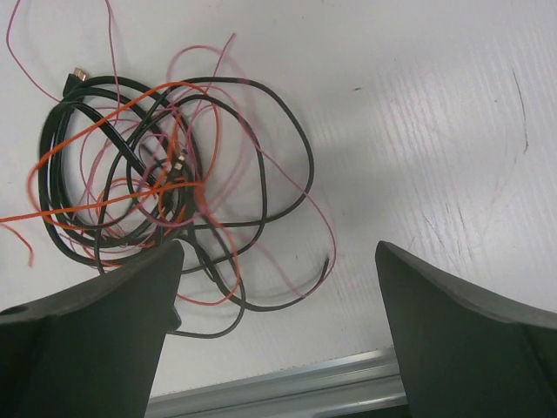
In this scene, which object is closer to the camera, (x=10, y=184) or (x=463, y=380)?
(x=463, y=380)

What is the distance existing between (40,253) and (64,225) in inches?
2.29

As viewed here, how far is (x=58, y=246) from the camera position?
0.271 metres

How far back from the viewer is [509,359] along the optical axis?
0.208 ft

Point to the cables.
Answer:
(165, 174)

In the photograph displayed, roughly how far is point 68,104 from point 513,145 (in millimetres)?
305

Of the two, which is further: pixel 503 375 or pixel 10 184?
pixel 10 184

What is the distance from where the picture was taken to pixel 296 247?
0.810 ft

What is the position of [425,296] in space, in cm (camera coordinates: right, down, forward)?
(4.3, 2.4, 10.0)

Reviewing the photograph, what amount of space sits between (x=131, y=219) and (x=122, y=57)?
0.120 meters

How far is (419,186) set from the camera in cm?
22.0

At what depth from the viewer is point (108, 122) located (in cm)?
25.1

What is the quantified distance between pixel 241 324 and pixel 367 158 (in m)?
0.161

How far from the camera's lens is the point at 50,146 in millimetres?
259

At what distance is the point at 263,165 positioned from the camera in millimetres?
239

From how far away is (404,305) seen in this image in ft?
0.383

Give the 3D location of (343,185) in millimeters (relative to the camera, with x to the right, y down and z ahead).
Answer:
(43, -19, 230)

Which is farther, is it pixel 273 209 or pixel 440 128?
pixel 273 209
